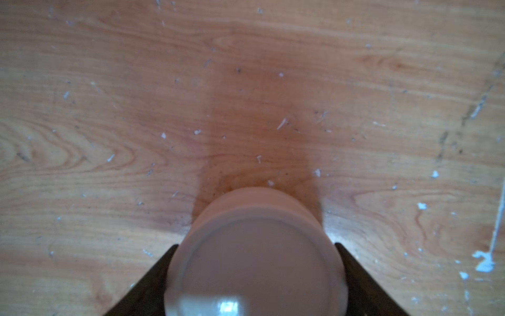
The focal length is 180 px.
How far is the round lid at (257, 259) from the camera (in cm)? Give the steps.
True size ~ 6.7 cm
Endpoints: (172, 259), (340, 259)
Size in pixels = 340 - 172 = 168 px
Depth = focal length * true size / size in pixels = 180 * 6.7 / 168 = 7.2 cm
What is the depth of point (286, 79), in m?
0.092
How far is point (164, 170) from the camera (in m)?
0.101
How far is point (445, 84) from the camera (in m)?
0.091
